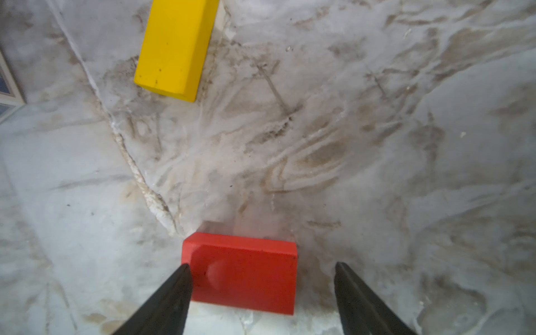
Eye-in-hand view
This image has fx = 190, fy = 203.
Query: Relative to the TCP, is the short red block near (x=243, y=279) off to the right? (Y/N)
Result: N
